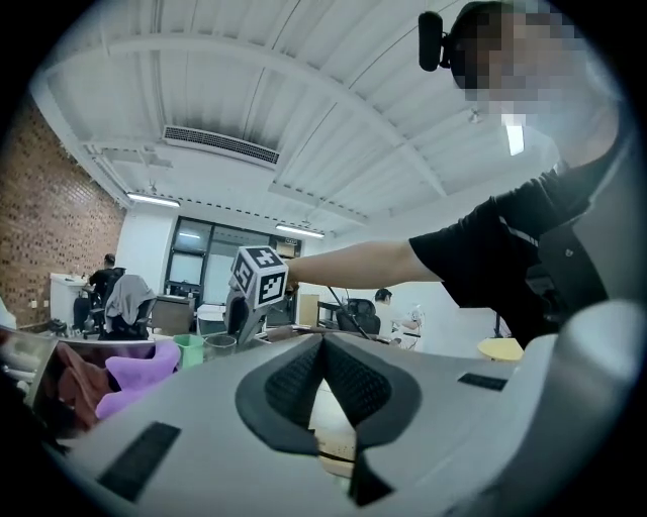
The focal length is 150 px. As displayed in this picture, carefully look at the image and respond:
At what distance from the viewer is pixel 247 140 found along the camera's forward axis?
2.06 metres

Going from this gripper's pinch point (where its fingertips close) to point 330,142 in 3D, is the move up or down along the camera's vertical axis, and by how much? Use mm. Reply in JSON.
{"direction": "up", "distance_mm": 1924}

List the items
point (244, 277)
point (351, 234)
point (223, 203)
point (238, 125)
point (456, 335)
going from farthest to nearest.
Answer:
point (351, 234)
point (223, 203)
point (456, 335)
point (238, 125)
point (244, 277)

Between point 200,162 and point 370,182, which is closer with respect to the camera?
point 200,162

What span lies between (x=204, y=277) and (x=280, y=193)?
136.67 inches

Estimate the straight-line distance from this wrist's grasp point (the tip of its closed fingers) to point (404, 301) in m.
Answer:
3.77

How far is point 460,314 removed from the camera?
88.42 inches

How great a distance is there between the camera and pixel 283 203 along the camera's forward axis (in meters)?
3.81

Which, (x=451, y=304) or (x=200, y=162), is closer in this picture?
(x=200, y=162)

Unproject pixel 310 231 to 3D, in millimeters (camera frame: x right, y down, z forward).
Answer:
(-517, -761, 4825)

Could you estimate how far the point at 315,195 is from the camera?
3.69 meters

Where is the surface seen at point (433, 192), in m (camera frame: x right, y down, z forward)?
(2.493, -1.486, 3.015)

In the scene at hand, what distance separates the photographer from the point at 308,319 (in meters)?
4.64

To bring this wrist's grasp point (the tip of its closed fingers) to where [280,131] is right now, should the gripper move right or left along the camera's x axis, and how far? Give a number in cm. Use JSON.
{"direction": "left", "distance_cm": 74.5}

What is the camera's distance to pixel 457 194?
8.569 feet

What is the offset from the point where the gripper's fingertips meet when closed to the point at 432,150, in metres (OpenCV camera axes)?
(1.763, -1.820, 1.858)

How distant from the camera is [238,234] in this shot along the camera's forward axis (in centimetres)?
461.6

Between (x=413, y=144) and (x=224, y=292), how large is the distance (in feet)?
19.61

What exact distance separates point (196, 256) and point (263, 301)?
527.1 centimetres

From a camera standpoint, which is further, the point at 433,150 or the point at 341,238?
the point at 341,238

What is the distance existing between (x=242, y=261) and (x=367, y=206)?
4176mm

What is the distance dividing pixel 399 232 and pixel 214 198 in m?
4.97

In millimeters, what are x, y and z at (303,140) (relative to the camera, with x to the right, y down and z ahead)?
(-379, -1876, 2134)

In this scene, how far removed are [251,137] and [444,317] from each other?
4.88m

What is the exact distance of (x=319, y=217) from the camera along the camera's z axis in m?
4.61

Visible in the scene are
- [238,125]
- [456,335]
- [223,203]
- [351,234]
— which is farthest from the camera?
[351,234]

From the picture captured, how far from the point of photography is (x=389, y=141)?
5.881ft
